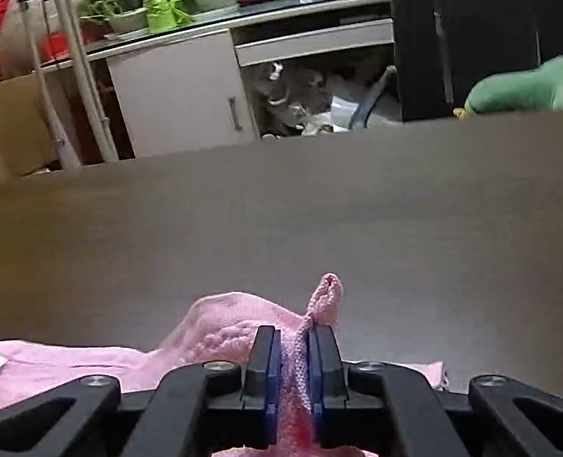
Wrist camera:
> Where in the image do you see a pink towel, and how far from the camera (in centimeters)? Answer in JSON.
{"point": [16, 382], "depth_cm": 27.7}
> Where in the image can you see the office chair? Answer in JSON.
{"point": null}
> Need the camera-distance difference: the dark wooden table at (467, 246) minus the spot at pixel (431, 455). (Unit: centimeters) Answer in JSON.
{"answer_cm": 26.0}
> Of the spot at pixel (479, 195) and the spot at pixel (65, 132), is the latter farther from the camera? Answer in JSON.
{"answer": true}
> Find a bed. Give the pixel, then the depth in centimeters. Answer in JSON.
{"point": null, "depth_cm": null}
